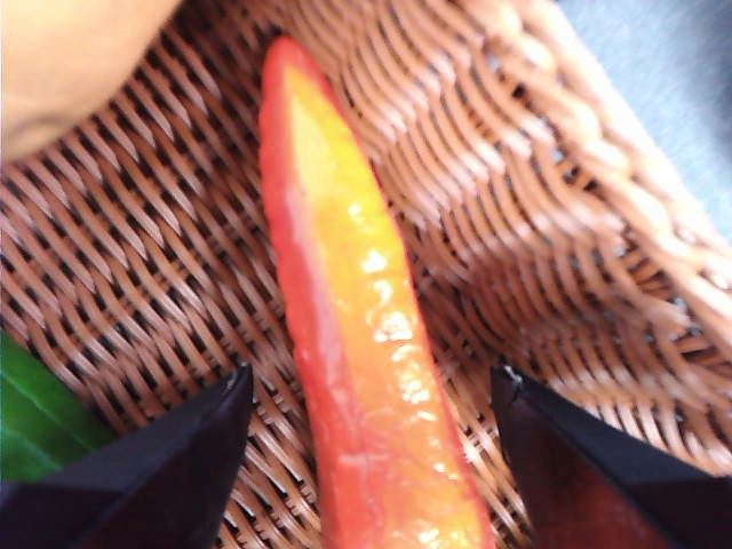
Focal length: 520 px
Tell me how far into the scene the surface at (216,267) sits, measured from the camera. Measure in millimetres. Close to 142mm.
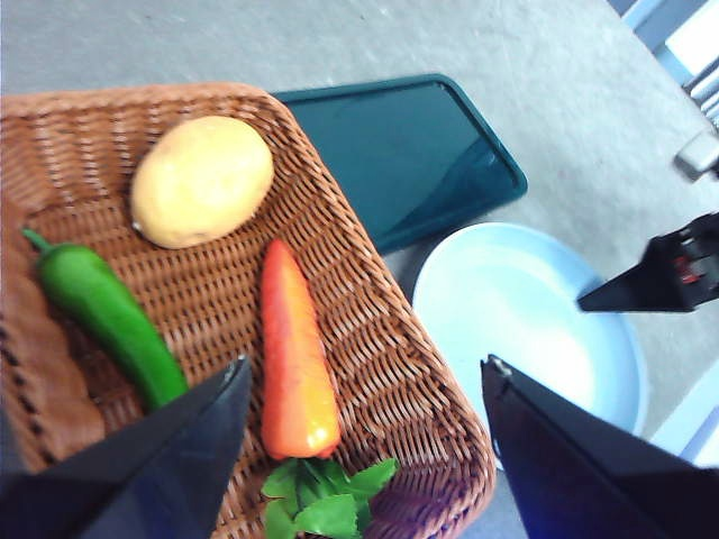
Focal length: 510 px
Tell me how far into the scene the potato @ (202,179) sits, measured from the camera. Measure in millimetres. Close to 278mm.
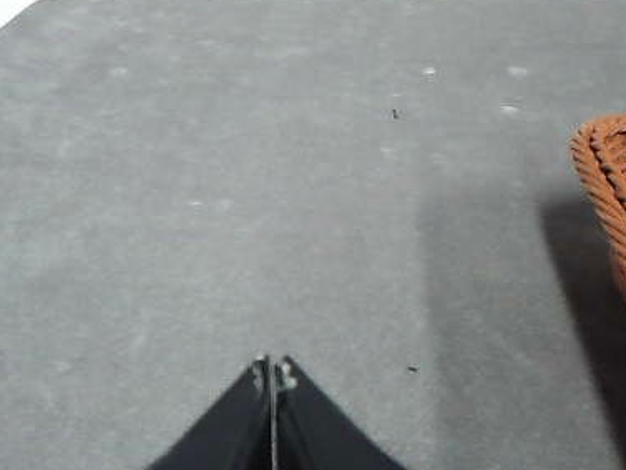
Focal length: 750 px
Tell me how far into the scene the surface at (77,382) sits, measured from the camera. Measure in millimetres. Close to 294mm.
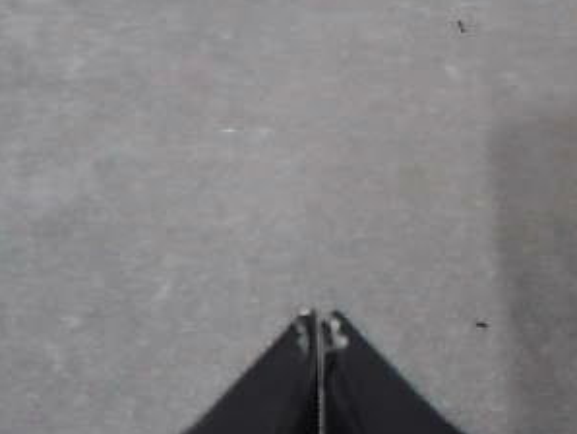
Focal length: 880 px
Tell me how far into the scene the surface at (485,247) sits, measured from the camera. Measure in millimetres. Close to 336mm.
